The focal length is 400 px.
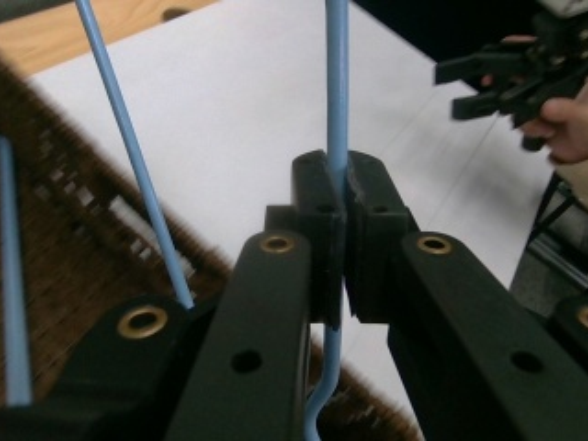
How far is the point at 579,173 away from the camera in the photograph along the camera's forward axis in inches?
16.76

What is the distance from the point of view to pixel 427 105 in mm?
548

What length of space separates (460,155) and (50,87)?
1.536ft

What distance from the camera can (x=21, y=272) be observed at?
0.289 metres

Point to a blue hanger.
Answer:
(337, 111)

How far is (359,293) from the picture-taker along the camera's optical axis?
9.1 centimetres

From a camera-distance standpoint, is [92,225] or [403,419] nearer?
[403,419]

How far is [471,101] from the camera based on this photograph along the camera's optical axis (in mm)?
368

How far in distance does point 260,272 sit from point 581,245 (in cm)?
181.5

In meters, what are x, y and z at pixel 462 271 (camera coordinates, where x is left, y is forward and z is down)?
(-0.030, 0.070, 0.009)

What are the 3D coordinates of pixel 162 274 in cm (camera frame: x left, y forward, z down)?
(8.7, 26.6, 3.6)

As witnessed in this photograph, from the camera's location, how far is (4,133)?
30.6cm

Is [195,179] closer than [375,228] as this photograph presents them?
No

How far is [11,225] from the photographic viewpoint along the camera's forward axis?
300 mm

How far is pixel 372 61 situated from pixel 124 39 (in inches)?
12.72

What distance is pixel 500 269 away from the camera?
0.432 metres

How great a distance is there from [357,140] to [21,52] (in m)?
0.371
